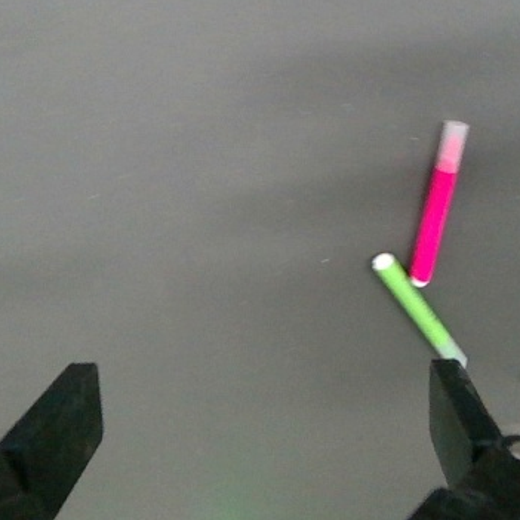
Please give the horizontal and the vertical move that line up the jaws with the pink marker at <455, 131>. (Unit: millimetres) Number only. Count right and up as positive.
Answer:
+118, +77
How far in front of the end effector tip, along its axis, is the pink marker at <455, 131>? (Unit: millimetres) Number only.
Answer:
253
